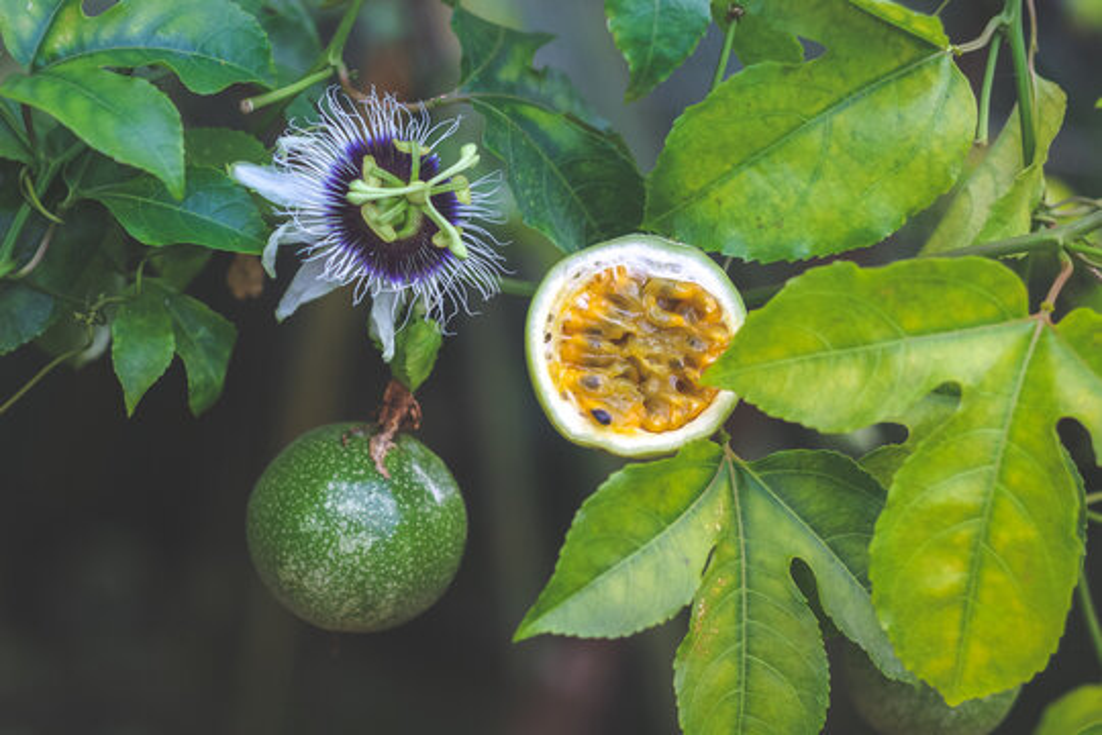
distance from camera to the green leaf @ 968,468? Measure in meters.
0.411
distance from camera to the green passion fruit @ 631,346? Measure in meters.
0.472
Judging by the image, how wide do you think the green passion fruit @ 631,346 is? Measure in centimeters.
6.2
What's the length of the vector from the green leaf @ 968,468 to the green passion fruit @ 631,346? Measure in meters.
0.107
